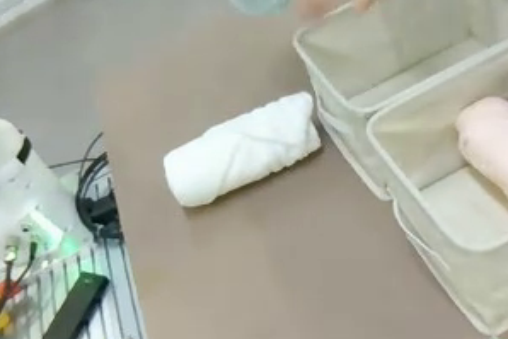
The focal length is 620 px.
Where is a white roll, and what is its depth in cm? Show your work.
Pixel: (256, 143)
Edge pixels: (169, 184), (311, 118)
Span in the image = sqrt((311 - 169)^2 + (184 - 118)^2) = 157 px
Actual span: about 20.3 cm
Distance from the camera = focal length * actual span / span in the image = 620 * 20.3 / 157 = 80.2 cm
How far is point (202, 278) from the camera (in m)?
0.76
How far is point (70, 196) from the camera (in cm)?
111.0
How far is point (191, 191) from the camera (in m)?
0.80
